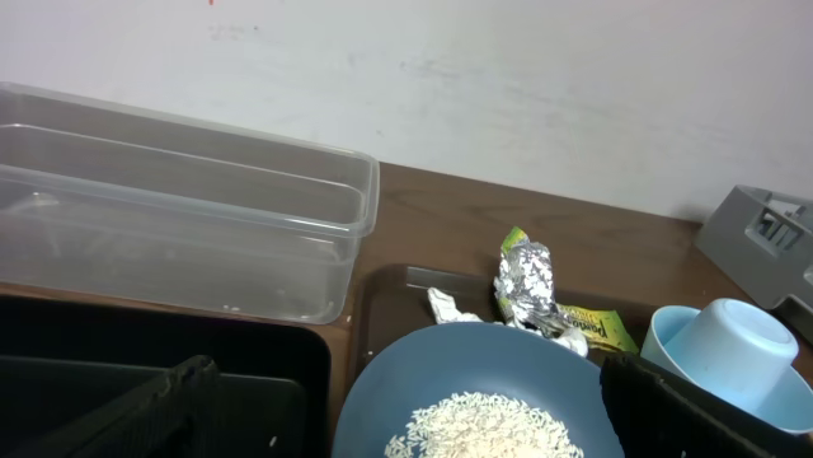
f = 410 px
Q1. To tow the light-blue bowl located at (785, 409) closer to the centre of the photo, which side of it should the rope be tied to, left or right?
A1. Left.

Q2. If this photo were rotated 90 degrees clockwise, would the light-blue bowl located at (785, 409) end up nearer the bottom or top?
A2. Bottom.

